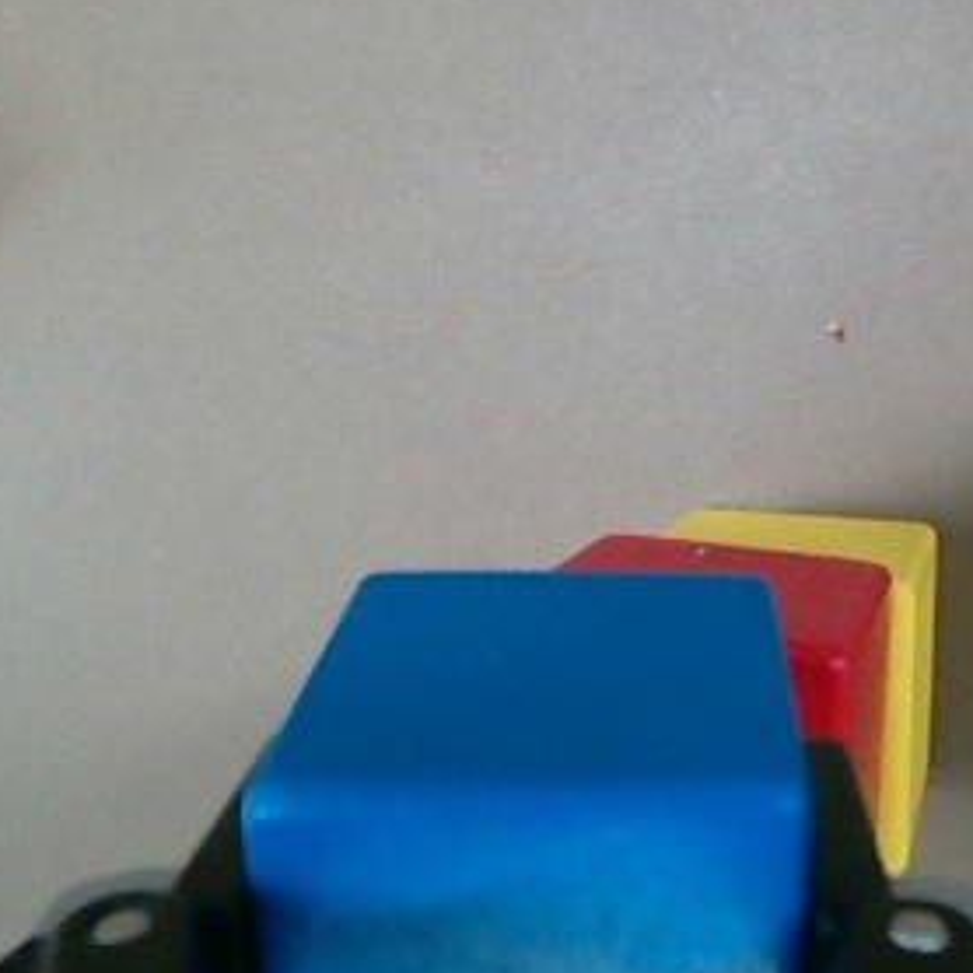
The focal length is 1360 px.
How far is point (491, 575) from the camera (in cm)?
16.7
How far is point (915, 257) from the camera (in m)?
0.262
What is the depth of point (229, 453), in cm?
30.8
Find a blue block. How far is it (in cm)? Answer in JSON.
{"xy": [526, 806], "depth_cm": 12.1}
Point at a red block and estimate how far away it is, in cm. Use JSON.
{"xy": [831, 603], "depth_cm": 19.2}
